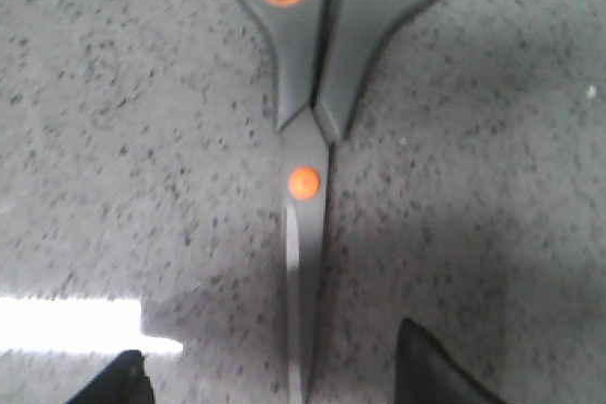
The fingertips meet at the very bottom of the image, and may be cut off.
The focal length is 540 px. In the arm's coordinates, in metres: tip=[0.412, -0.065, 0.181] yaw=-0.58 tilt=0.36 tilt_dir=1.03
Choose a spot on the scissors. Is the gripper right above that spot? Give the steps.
Scissors: at (306, 207)
Where the gripper would land: (281, 333)
Error right in the picture: about 0.009 m
Error up in the picture: about 0.042 m
Picture right, in the arm's axes = (cos(yaw), sin(yaw)) = (cos(-0.58), sin(-0.58)) = (0.836, -0.548)
Picture up, in the arm's axes = (-sin(yaw), cos(yaw)) = (0.548, 0.836)
Move = error right * picture right + error up * picture up = 0.009 * (0.836, -0.548) + 0.042 * (0.548, 0.836) = (0.031, 0.030) m
Target = tip + move = (0.412, -0.065) + (0.031, 0.030) = (0.443, -0.035) m
Distance to move = sqrt(0.031^2 + 0.030^2) = 0.043 m
Lined up (within 0.02 m)? 0.043 >= 0.02, so no
